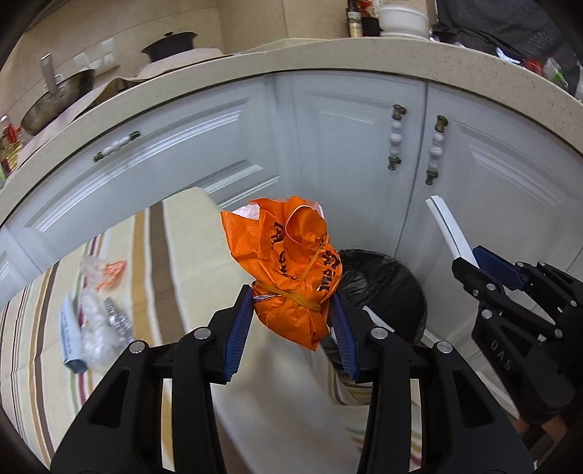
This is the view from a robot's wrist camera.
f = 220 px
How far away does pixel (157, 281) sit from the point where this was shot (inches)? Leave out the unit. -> 8.5
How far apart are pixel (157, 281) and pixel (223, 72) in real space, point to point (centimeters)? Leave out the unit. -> 44.9
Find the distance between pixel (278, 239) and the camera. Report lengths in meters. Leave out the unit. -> 0.114
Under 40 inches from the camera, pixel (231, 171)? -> yes
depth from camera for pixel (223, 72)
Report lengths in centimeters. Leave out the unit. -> 38.7
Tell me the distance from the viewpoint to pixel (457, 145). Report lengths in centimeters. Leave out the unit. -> 25.0
